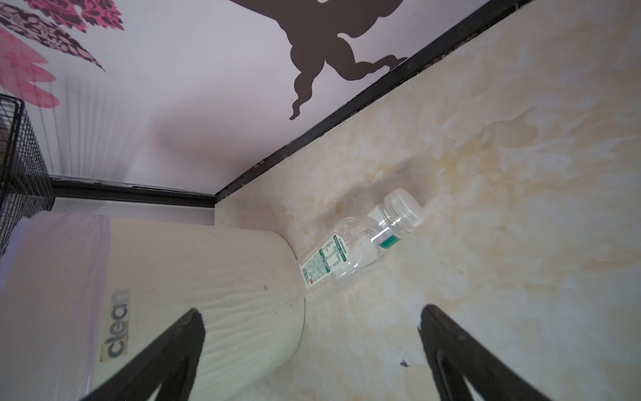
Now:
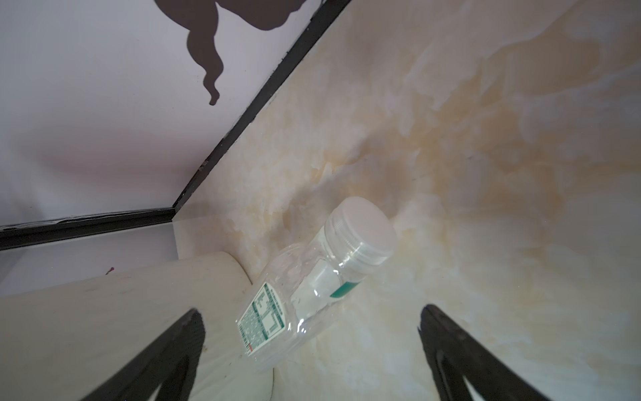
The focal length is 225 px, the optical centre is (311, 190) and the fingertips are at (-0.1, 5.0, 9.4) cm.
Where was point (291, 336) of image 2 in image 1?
[348, 269]
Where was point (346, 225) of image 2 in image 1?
[399, 200]
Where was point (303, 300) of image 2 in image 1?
[362, 244]
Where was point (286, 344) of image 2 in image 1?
[343, 275]
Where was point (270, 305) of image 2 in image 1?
[336, 248]
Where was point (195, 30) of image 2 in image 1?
[304, 73]
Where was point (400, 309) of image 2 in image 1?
[419, 266]
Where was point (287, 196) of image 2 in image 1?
[343, 191]
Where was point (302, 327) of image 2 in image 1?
[359, 263]
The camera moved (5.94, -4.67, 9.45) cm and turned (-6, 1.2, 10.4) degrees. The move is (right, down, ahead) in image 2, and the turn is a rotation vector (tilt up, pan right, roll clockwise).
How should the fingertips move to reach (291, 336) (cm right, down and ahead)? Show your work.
Same point in image 1: (348, 269)
Lens distortion: small
Without the rotation = (348, 269) rotated by (6, -1.2, -10.4) degrees = (353, 236)
Disparity in y = 236 - 336 = -100 px
Pixels from centre = 236 - 190 = 46 px
Depth = (focal length · move down - pixels from centre · move ahead) / disparity = (225 · (-4.67) - 46 · 9.45) / (-100) = (-1050.75 - 434.7) / (-100) = -1485.45 / (-100) = 14.9 cm
Right of the camera ≈ -1.3 cm
Down from the camera ≈ 9.1 cm
From the fingertips = (right, down, depth) - fingertips = (-1.3, 9.1, 14.9) - (-0.1, 5.0, 9.4) = (-1.2, 4.1, 5.5) cm
Between the fingers? no
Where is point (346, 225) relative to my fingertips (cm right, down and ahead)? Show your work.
Same point in image 1: (399, 200)
Lens distortion: small
Without the rotation = (399, 200) rotated by (6, -1.2, -10.4) degrees = (392, 161)
Disparity in y = 161 - 225 = -64 px
Pixels from centre = 161 - 190 = -29 px
Depth = (focal length · move down - pixels from centre · move ahead) / disparity = (225 · (-4.67) - (-29) · 9.45) / (-64) = (-1050.75 - (-274.05)) / (-64) = -776.7 / (-64) = 12.1 cm
Right of the camera = (x - centre x) · depth / focal length = (346 - 311) · 12.1 / 225 = 1.9 cm
Down from the camera = (y - centre y) · depth / focal length = (225 - 190) · 12.1 / 225 = 1.9 cm
From the fingertips = (right, down, depth) - fingertips = (1.9, 1.9, 12.1) - (-0.1, 5.0, 9.4) = (2.0, -3.1, 2.7) cm
Between the fingers? no
